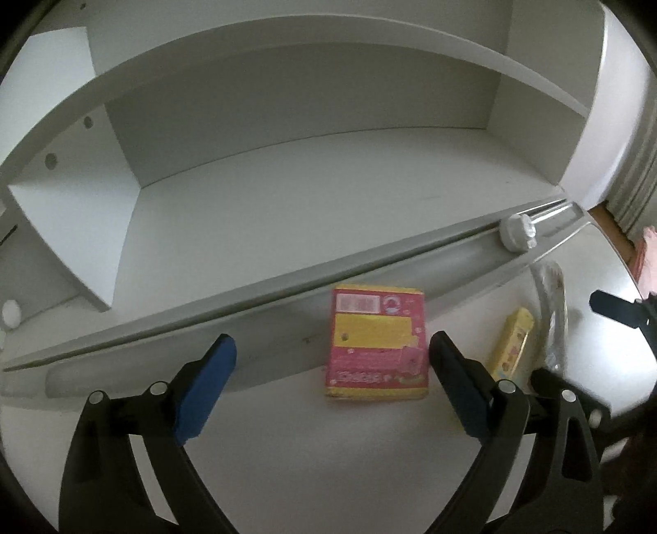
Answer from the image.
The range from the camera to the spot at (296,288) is 5.5 inches.
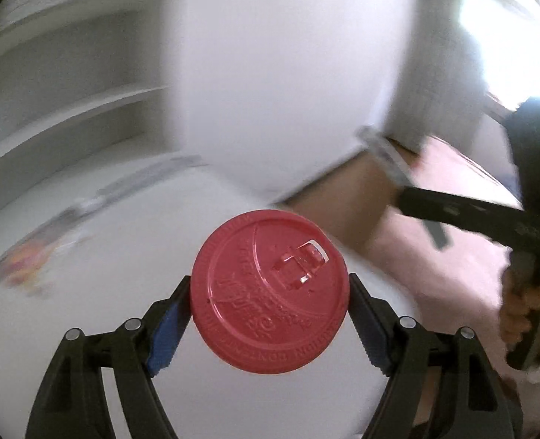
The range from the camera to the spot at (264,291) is 3.6 inches.
